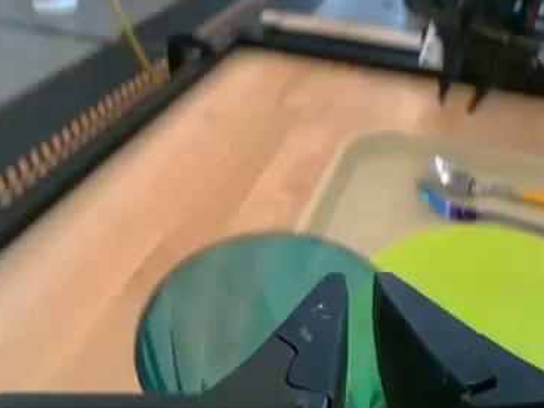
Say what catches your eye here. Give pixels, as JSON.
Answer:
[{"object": "cup", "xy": [231, 327]}]

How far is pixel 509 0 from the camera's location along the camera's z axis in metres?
0.395

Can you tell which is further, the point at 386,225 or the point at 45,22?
the point at 45,22

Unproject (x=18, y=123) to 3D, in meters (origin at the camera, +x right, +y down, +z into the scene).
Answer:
(-1.140, -0.364, 2.271)

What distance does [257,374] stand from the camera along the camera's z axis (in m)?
0.062

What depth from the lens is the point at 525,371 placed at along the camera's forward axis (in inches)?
2.28

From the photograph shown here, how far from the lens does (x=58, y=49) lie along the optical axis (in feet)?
9.659

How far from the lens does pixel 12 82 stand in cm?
260.9

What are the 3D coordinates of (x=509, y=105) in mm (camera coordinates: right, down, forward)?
(328, -136, 635)

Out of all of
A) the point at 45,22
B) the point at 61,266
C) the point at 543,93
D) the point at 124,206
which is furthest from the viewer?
the point at 45,22

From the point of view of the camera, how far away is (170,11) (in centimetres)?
346.2

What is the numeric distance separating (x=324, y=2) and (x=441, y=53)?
10.567 ft

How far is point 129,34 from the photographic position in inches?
117.93

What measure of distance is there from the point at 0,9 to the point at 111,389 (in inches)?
152.96

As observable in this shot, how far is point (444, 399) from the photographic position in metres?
0.059

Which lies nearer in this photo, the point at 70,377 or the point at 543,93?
the point at 70,377

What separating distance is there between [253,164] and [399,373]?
0.449m

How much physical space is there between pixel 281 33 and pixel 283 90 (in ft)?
0.600
